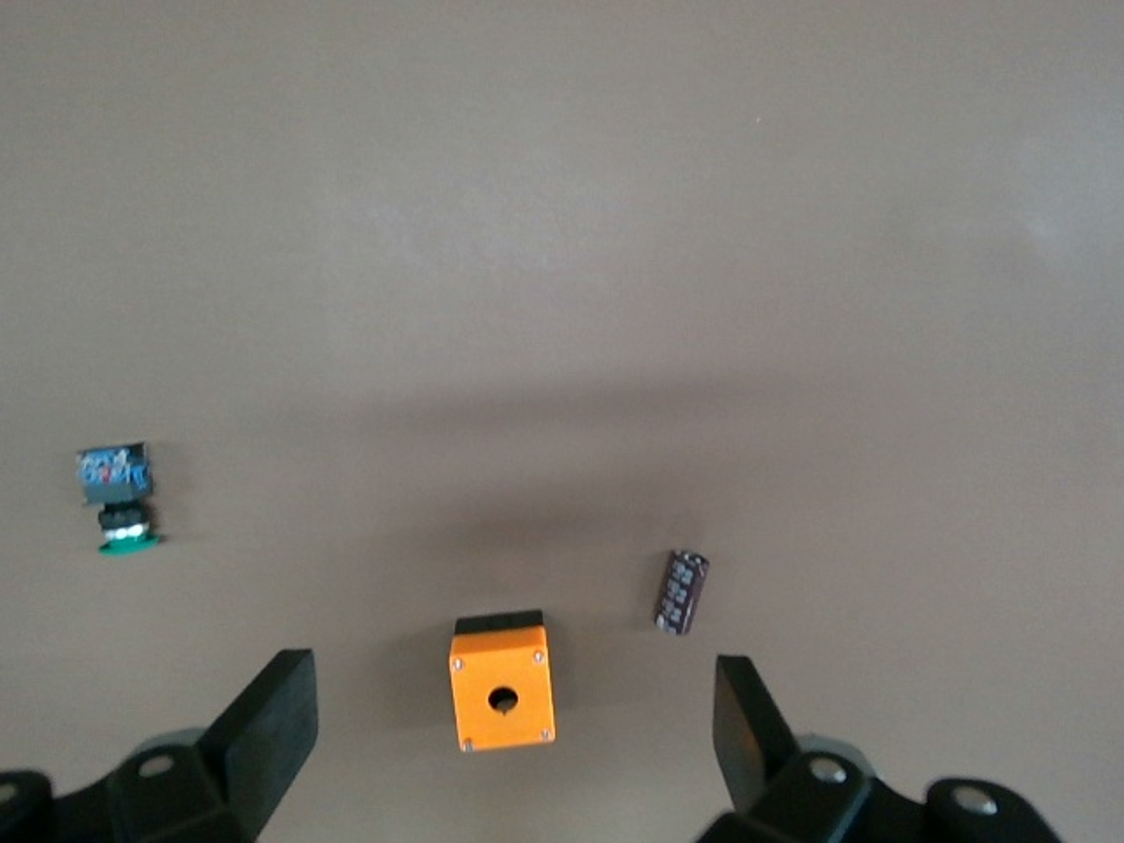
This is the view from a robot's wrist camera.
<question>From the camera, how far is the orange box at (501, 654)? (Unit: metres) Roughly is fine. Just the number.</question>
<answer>0.49</answer>
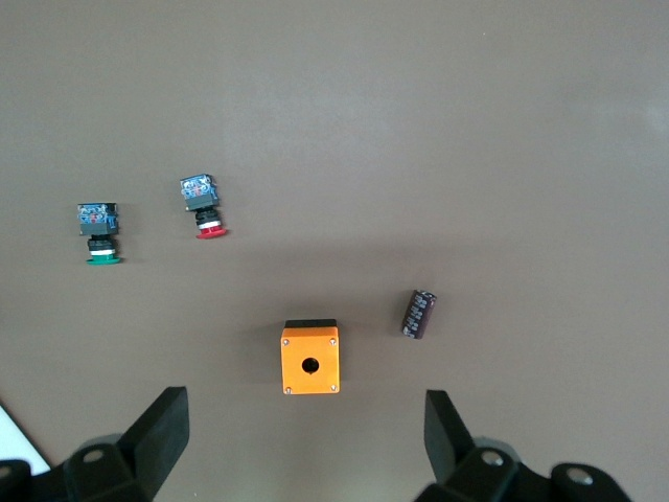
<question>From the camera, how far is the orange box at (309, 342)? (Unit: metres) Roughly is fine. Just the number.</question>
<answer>0.51</answer>
